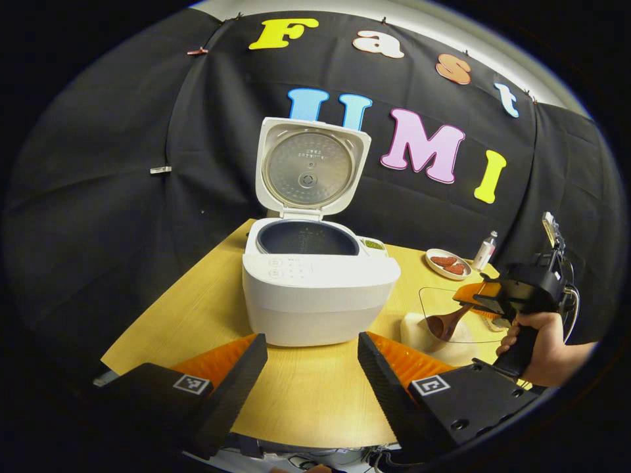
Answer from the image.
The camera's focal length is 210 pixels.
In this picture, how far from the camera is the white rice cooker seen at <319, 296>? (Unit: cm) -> 23.9 centimetres
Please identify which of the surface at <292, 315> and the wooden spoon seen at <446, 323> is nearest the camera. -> the surface at <292, 315>
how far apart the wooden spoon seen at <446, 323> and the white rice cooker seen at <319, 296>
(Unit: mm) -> 261 millimetres
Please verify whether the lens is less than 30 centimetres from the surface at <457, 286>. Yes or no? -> no
